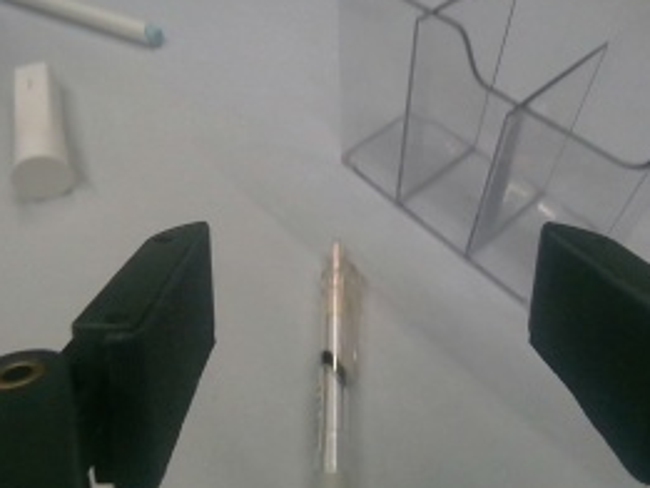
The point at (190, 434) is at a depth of 19.3 cm.
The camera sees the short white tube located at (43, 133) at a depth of 25.7 cm.
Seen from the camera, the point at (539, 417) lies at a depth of 19.7 cm.
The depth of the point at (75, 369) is 6.7 cm.
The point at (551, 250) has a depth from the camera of 9.4 cm.
